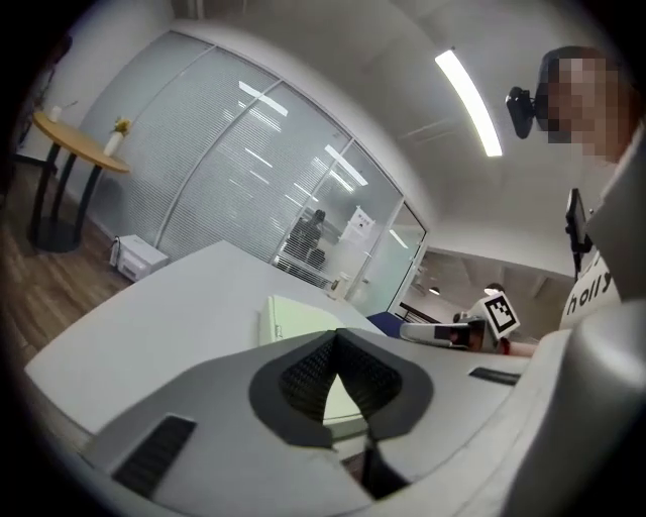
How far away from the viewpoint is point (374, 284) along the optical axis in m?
2.092

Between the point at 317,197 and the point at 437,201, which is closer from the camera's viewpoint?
the point at 317,197

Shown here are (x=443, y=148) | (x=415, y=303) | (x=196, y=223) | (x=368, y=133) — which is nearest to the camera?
(x=196, y=223)

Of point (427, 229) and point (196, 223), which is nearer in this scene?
point (196, 223)

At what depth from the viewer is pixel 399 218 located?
2048 mm

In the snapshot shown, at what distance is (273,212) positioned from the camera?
1.349 m

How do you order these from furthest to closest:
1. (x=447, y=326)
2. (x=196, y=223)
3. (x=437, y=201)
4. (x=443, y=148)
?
(x=437, y=201), (x=443, y=148), (x=196, y=223), (x=447, y=326)

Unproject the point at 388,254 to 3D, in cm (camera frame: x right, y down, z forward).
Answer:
(86.0, -2.2, 208.4)

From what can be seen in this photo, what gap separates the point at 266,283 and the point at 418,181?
257.8 cm

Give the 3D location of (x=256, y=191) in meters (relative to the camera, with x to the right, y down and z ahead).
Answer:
(-0.641, -0.592, 1.248)

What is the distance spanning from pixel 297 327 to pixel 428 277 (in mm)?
6350

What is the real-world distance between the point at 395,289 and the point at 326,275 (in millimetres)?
1292

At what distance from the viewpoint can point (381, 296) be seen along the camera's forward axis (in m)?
2.203

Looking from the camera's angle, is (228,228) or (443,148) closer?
(228,228)

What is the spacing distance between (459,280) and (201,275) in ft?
22.738

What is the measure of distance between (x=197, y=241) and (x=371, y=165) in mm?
2047

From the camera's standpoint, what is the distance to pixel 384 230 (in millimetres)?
1929

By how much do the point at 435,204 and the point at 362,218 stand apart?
1722 mm

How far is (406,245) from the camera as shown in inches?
87.59

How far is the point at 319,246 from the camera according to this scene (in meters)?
1.609

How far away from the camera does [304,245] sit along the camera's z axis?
1538mm

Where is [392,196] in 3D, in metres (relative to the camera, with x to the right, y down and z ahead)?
(0.867, -0.811, 1.886)

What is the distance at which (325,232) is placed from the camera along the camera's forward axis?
160.2 centimetres
